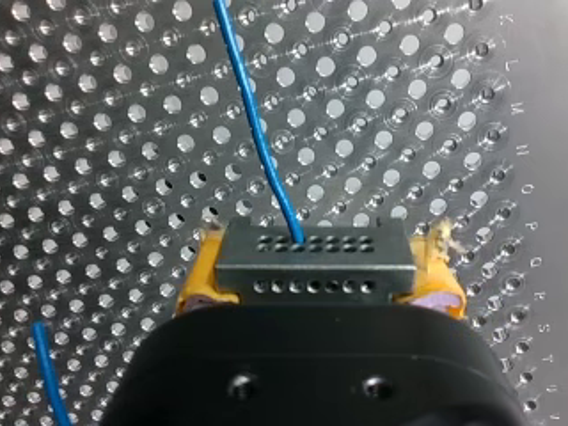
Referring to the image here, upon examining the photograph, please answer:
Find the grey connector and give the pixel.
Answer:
(311, 249)

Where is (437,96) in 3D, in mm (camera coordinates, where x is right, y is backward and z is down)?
(72, -247, -55)

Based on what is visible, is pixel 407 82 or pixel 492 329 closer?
pixel 407 82

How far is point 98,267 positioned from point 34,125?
0.09 metres

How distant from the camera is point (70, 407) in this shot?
36.2 centimetres

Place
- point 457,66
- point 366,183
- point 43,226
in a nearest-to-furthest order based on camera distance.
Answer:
point 457,66, point 366,183, point 43,226

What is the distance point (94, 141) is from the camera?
29.0cm

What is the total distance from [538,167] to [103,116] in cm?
22.0

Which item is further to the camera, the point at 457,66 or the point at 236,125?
the point at 236,125

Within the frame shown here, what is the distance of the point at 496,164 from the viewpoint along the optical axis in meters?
0.25

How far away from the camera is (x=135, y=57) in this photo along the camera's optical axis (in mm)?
268

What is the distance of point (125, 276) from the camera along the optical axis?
0.32 m

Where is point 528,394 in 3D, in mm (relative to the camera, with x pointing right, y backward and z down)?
(138, -295, 103)

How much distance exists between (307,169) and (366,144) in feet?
0.11

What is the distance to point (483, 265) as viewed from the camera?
27.2 centimetres

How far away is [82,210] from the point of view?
0.999 ft

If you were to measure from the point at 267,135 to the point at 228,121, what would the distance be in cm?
2.1

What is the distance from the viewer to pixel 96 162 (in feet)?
0.96

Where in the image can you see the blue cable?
[254, 134]
